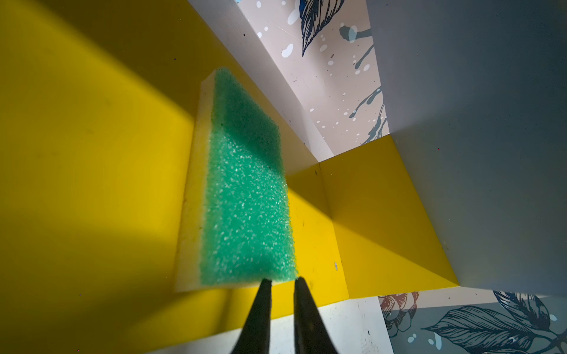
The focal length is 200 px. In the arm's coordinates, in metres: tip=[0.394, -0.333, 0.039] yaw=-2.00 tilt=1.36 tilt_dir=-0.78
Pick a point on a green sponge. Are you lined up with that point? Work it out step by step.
Green sponge: at (249, 198)
Where the gripper would land if lowered vertically: (239, 294)
Error right in the image: about -0.023 m (measured in the arm's xy plane; from this camera angle, the point appears right of the landing spot)
Error up in the image: about 0.036 m
Image right, in the arm's axes = (cos(yaw), sin(yaw)) = (cos(-2.00), sin(-2.00)) = (-0.416, -0.909)
Image up, in the arm's axes = (-sin(yaw), cos(yaw)) = (0.909, -0.416)
Move = error right * image right + error up * image up = -0.023 * (-0.416, -0.909) + 0.036 * (0.909, -0.416) = (0.042, 0.006) m
New position = tip + move = (0.394, -0.333) + (0.042, 0.006) = (0.436, -0.327) m
Length of the move = sqrt(0.042^2 + 0.006^2) = 0.042 m
Lined up (within 0.02 m)? 0.042 >= 0.02, so no
